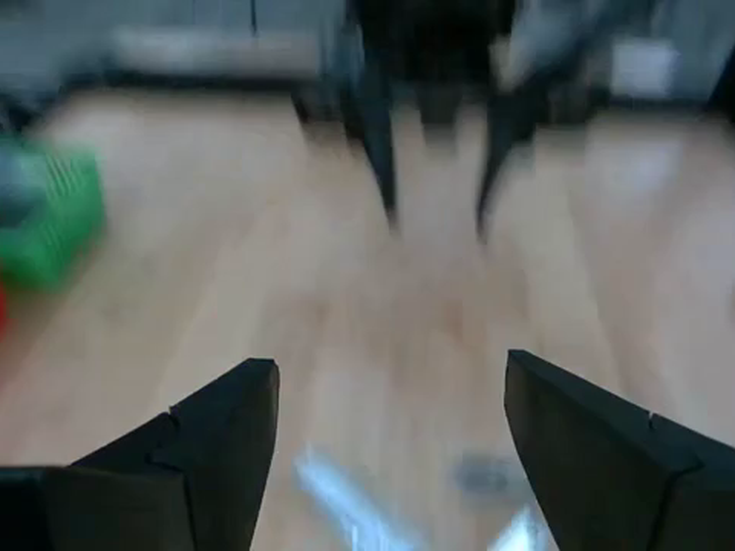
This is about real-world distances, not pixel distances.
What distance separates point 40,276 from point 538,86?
1.135ft

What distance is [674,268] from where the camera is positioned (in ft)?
1.238

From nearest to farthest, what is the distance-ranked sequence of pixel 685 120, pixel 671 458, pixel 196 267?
pixel 671 458, pixel 196 267, pixel 685 120

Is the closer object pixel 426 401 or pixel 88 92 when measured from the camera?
pixel 426 401

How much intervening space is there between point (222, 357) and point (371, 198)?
0.636 ft

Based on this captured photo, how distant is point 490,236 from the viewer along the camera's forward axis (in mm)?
399

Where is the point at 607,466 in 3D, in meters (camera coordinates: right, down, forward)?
(0.034, 0.027, 0.072)

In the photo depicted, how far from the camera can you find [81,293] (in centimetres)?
35.0

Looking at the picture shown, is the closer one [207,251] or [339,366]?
[339,366]

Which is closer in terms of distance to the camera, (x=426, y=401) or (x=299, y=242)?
(x=426, y=401)

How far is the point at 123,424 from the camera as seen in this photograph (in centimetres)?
28.0

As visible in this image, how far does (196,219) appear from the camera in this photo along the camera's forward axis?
1.344 ft

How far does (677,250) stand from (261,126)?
39.6 cm

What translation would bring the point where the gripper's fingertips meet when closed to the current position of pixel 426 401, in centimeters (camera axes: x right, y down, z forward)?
(3.0, 5.5, 18.6)

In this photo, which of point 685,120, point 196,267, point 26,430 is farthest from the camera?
point 685,120

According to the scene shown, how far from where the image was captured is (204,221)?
1.340 ft

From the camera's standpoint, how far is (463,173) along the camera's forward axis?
0.460m

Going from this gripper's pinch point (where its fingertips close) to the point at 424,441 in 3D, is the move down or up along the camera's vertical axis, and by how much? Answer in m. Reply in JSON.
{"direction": "down", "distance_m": 0.073}

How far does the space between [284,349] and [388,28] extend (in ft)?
0.680

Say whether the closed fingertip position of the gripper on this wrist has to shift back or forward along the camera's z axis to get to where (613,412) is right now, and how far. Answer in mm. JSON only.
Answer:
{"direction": "back", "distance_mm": 33}

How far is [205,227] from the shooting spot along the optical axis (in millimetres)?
402

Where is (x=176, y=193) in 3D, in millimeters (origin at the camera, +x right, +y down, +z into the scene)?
(-170, -73, 433)

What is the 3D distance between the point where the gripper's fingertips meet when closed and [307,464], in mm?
182

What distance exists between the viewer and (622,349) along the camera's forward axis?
325 mm

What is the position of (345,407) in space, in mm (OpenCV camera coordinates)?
(-14, 78, 292)

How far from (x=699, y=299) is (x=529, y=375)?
33.1cm

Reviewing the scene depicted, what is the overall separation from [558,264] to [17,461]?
1.227 feet
